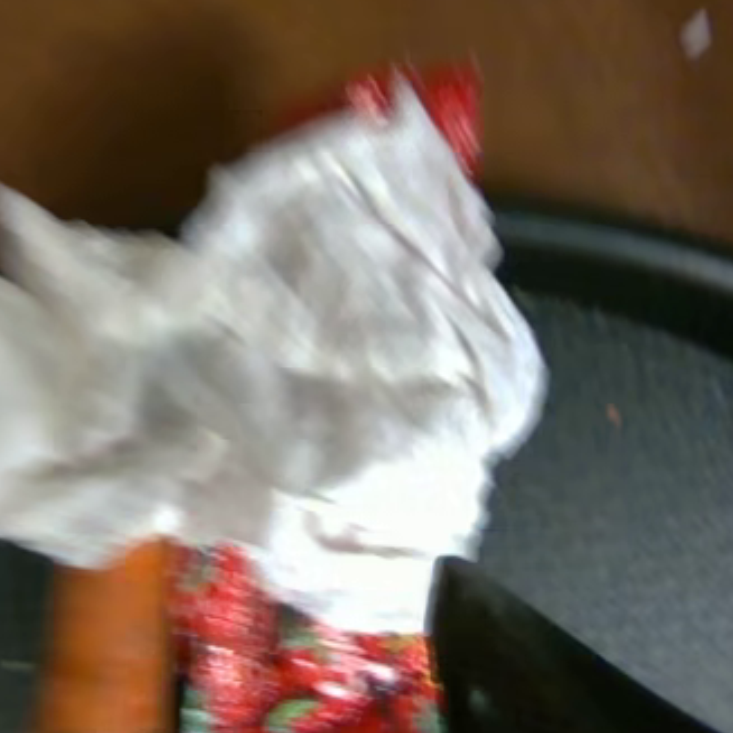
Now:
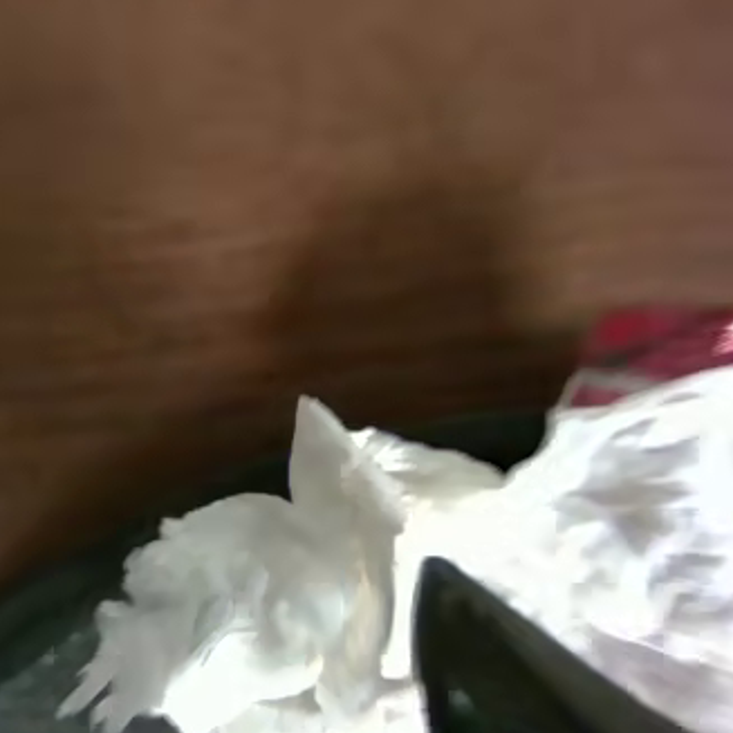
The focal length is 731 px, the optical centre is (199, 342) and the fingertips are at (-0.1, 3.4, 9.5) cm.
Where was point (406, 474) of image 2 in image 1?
[115, 260]
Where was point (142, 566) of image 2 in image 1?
out of view
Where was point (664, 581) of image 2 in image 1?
[312, 309]
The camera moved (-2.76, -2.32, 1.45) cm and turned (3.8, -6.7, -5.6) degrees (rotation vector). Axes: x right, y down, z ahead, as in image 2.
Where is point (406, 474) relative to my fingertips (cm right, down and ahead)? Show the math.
In image 1: (115, 260)
Lens distortion: small
Without the rotation = (115, 260) rotated by (-3.8, 6.7, 5.6) degrees = (207, 306)
Shift in x = 207 - 406 = -199 px
Pixels from centre = 207 - 199 = 8 px
Depth = (focal length * move right - pixels from centre * move ahead) / shift = (731 * (-2.76) - 8 * 1.45) / (-199) = (-2017.56 - 11.6) / (-199) = -2029.16 / (-199) = 10.2 cm
Right of the camera = (x - centre x) * depth / focal length = (406 - 199) * 10.2 / 731 = 2.9 cm
Down from the camera = (y - centre y) * depth / focal length = (474 - 342) * 10.2 / 731 = 1.8 cm
From the fingertips = (right, down, depth) - fingertips = (2.9, 1.8, 10.2) - (-0.1, 3.4, 9.5) = (3.0, -1.6, 0.7) cm
Would the fingertips close on that exact spot? maybe
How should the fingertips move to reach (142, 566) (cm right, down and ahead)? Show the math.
In image 1: out of view, so can't triangulate
Depth: about 10.0 cm
Right of the camera = (x - centre x) * depth / focal length = (142 - 199) * 10.0 / 731 = -0.8 cm
Down from the camera = (y - centre y) * depth / focal length = (566 - 342) * 10.0 / 731 = 3.1 cm
From the fingertips = (right, down, depth) - fingertips = (-0.8, 3.1, 10.0) - (-0.1, 3.4, 9.5) = (-0.7, -0.3, 0.5) cm
Would the fingertips close on that exact spot? maybe
